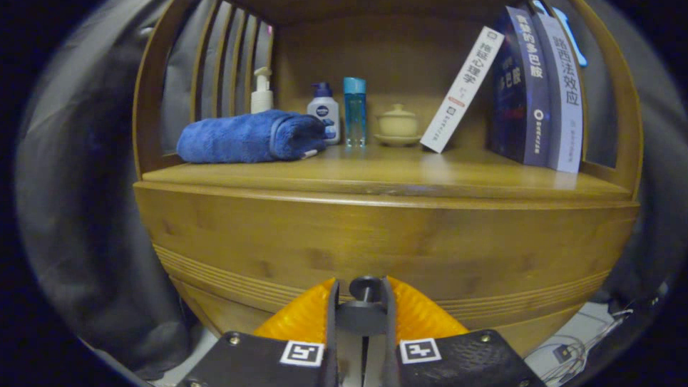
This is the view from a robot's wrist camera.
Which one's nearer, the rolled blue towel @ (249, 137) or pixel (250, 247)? Pixel (250, 247)
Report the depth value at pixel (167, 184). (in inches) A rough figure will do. 7 in
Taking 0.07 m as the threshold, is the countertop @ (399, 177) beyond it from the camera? Yes
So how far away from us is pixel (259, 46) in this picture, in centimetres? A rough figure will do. 41 cm
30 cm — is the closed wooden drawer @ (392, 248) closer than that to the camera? Yes
